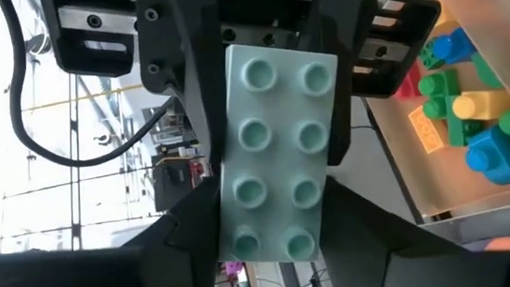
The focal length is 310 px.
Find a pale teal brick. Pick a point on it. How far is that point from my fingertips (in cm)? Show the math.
Where the fingertips would meet: pixel (266, 186), depth ≈ 11.0 cm
Pale teal brick: pixel (276, 139), depth ≈ 8.5 cm
Ahead = object depth − fingertip depth = 8.5 − 11.0 = -2.5 cm
Right of the fingertips ≈ 0.0 cm
Down from the fingertips ≈ -1.7 cm
Total distance = √(ahead² + right² + down²) = √((-2.5)² + 0.0² + (-1.7)²) = 3.0 cm
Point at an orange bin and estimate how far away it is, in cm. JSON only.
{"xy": [424, 163], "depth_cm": 44.7}
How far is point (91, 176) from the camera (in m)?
3.85
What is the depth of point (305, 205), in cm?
8.6
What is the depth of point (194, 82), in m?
0.09
